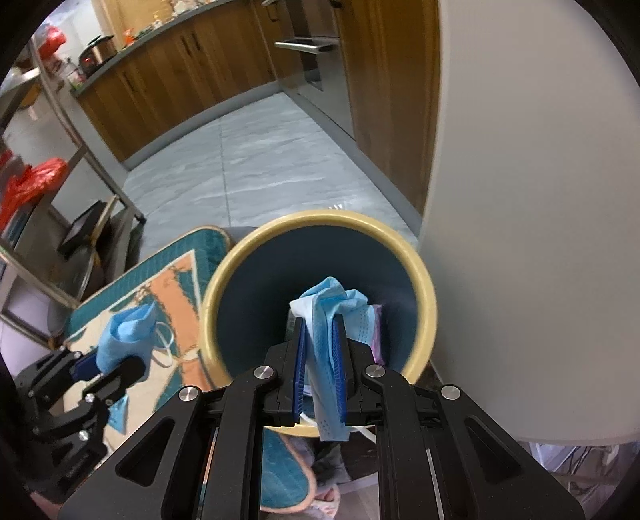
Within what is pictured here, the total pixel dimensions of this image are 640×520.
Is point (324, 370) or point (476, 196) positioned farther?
point (476, 196)

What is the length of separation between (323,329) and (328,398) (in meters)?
0.033

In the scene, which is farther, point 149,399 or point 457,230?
point 149,399

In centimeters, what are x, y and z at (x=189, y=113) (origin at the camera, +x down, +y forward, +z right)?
(-93.9, 115.9, -81.6)

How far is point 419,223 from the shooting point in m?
0.510

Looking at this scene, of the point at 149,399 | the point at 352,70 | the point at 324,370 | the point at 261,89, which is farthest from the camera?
the point at 261,89

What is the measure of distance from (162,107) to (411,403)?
1715 millimetres

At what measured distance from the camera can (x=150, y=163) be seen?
1185 mm

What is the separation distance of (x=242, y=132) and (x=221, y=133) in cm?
16.4

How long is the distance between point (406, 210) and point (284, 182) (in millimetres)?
407

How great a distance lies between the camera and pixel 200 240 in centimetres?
36.4

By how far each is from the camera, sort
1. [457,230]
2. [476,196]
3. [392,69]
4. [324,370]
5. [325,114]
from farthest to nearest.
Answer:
[325,114]
[392,69]
[457,230]
[476,196]
[324,370]

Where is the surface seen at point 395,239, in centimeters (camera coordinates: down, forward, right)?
(-2.8, 26.2, 8.2)

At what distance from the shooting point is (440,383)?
1.271ft

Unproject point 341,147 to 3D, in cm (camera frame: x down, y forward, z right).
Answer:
(-40.9, 79.2, 7.2)

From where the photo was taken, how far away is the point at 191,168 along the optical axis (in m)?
0.975

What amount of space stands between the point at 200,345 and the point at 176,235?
25.63 inches

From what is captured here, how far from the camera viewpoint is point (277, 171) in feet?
2.619

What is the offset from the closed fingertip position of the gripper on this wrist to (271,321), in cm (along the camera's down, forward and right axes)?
(5.5, 25.6, -8.1)

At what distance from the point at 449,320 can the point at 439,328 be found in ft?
0.147

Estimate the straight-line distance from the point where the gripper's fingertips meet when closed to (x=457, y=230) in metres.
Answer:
0.163

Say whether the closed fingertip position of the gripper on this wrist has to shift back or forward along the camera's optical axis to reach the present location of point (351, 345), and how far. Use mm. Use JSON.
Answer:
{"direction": "back", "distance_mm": 35}

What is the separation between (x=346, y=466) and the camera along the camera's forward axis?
1.081ft

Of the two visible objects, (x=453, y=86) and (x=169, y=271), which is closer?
(x=453, y=86)

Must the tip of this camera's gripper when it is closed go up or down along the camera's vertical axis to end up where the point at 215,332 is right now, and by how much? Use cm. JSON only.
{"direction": "down", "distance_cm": 4.0}

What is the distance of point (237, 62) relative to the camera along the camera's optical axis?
3.348ft

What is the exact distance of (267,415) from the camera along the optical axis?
63 mm
